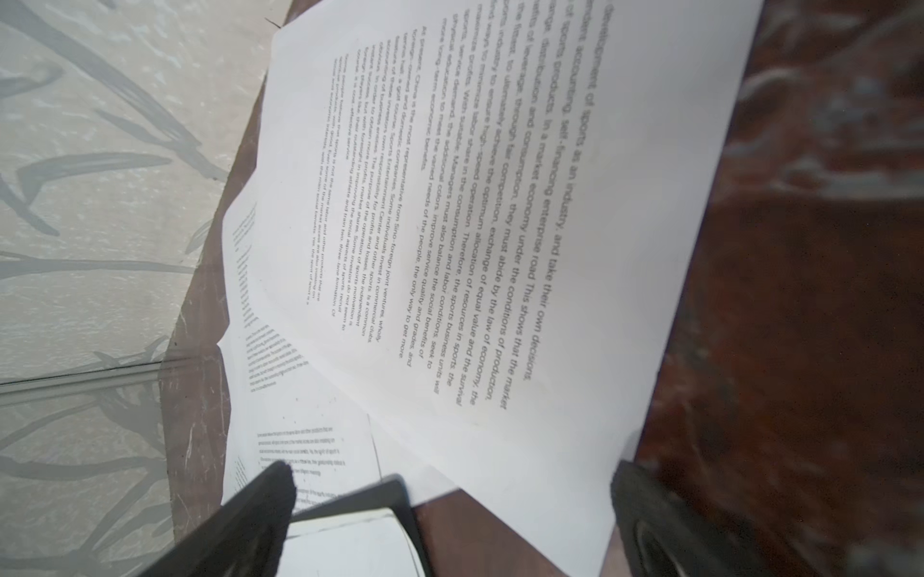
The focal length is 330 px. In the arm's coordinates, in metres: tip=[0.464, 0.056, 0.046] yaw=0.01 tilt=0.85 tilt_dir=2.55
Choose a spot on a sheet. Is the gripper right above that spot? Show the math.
Sheet: at (492, 145)
Going straight down, the gripper lands at: (512, 434)
Error right in the picture ≈ -0.009 m
Error up in the picture ≈ 0.101 m
Picture right, in the arm's axes = (cos(yaw), sin(yaw)) = (cos(0.01), sin(0.01)) = (1.000, 0.010)
Picture up, in the arm's axes = (-sin(yaw), cos(yaw)) = (-0.010, 1.000)
Move = error right · picture right + error up · picture up = -0.009 · (1.000, 0.010) + 0.101 · (-0.010, 1.000) = (-0.010, 0.101) m
Target = tip + move = (0.464, 0.056) + (-0.010, 0.101) = (0.454, 0.157) m
Length of the move = √((-0.010)² + 0.101²) = 0.101 m
Lined up (within 0.02 m)? 0.101 ≥ 0.02, so no
